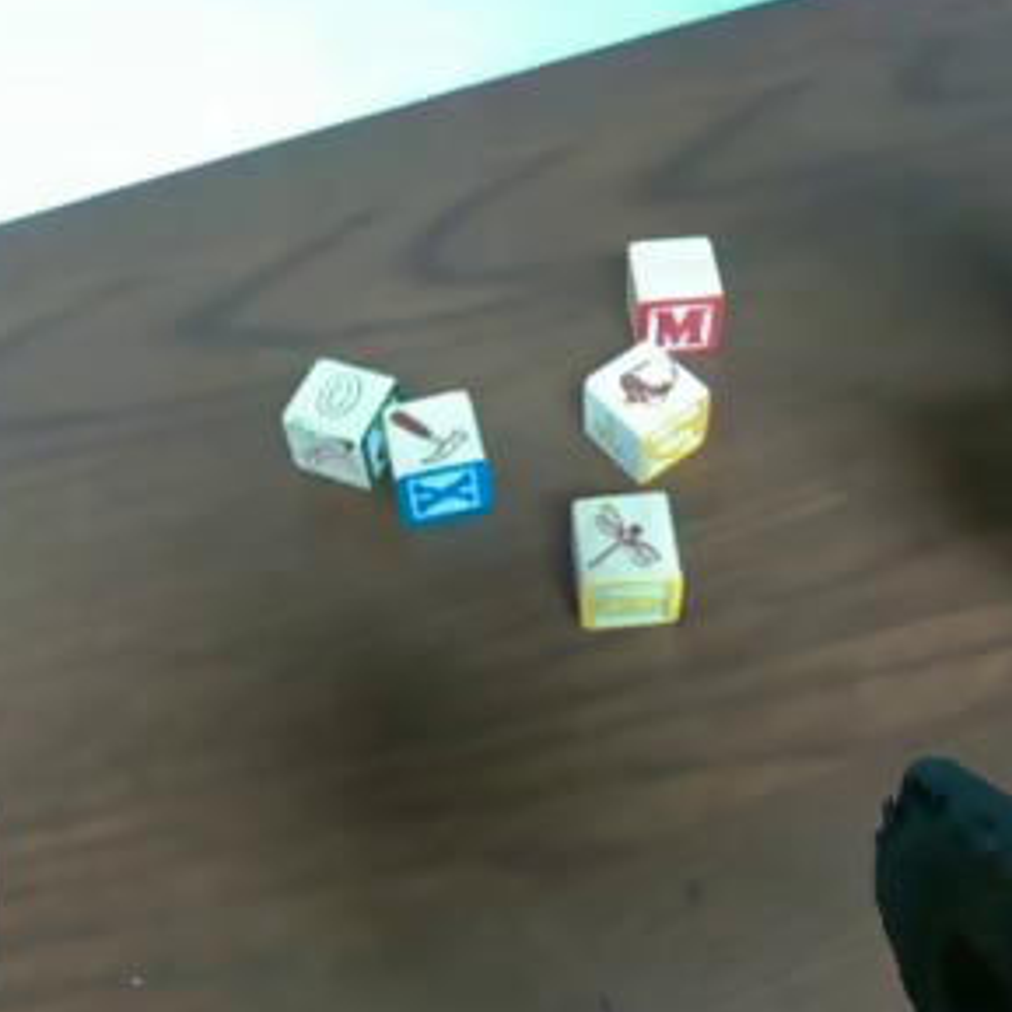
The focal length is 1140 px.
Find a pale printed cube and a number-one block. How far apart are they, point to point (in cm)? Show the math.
Pale printed cube: at (649, 400), depth ≈ 37.5 cm
Number-one block: at (681, 313), depth ≈ 40.4 cm
Difference across the image ≈ 3.6 cm
Depth difference = 40.4 − 37.5 = 2.9 cm
Total distance = √(difference across the image² + depth difference²) = √(3.6² + 2.9²) = 4.6 cm
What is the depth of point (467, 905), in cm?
30.9
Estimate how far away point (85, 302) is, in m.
0.476
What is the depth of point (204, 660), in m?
0.364
